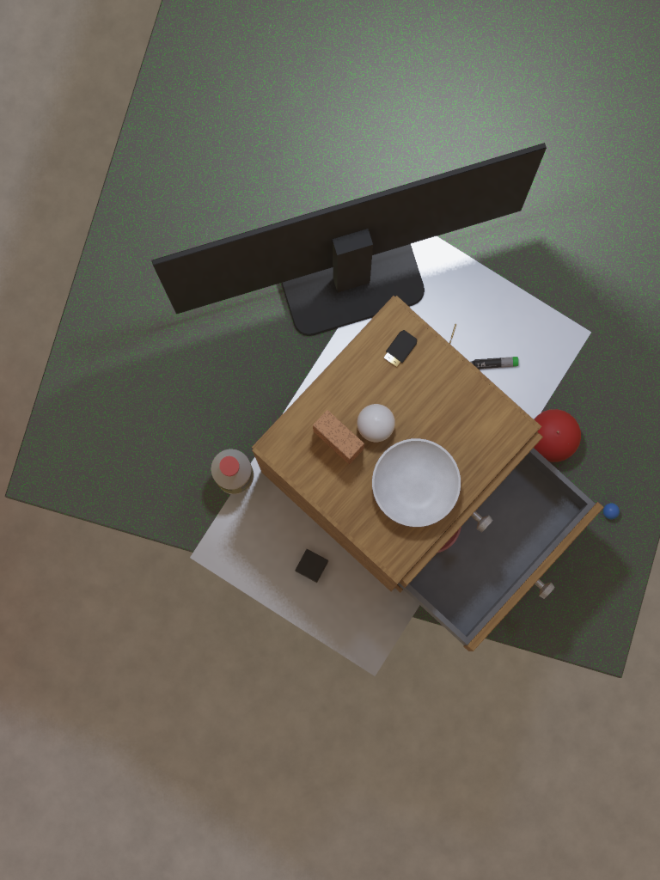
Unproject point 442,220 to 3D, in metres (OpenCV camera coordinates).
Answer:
(0.171, -0.335, 2.713)

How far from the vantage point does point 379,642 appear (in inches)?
110.92

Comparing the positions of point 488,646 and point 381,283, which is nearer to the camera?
point 381,283

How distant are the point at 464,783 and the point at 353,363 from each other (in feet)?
4.615

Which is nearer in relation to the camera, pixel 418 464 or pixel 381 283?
pixel 418 464

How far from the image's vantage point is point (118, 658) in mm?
3710

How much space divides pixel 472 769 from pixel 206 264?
154.8 centimetres

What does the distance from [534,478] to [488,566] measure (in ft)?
0.507

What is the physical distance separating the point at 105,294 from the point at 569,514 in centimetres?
82.8

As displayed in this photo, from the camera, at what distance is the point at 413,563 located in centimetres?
252.3

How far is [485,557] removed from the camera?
2723 mm

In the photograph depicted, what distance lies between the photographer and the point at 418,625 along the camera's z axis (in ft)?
12.187

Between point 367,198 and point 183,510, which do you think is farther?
point 183,510

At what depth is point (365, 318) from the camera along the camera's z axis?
2.871 metres

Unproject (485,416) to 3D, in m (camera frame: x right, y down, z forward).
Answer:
(0.224, -0.034, 2.548)

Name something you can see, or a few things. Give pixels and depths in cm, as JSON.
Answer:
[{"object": "bowl", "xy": [416, 482], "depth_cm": 253.3}, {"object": "monitor", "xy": [343, 243], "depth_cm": 261.0}]

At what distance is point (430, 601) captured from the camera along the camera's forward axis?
8.908ft

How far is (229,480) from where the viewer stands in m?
2.732
